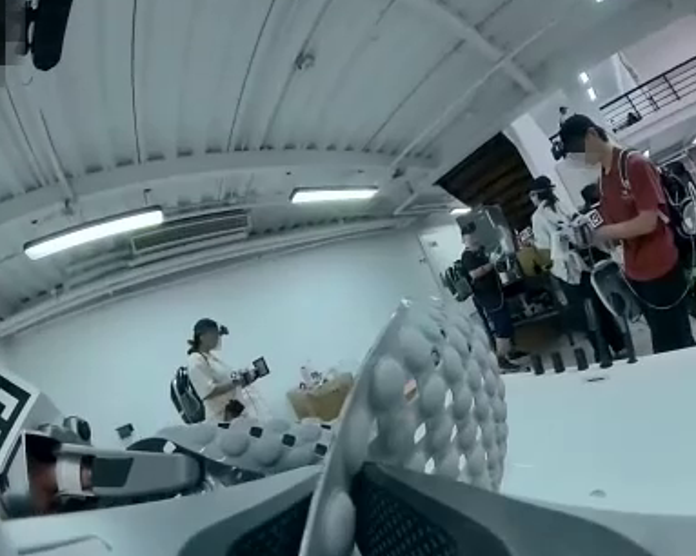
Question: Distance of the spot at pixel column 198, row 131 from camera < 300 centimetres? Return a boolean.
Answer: true

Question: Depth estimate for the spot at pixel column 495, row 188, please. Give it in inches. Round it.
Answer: 150 inches

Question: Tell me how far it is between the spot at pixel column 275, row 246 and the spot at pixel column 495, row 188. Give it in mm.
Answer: 3250 millimetres

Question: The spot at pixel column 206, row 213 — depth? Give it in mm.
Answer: 2541 millimetres

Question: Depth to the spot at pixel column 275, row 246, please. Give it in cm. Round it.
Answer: 339 centimetres

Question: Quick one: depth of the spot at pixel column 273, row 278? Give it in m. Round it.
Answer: 3.58 metres

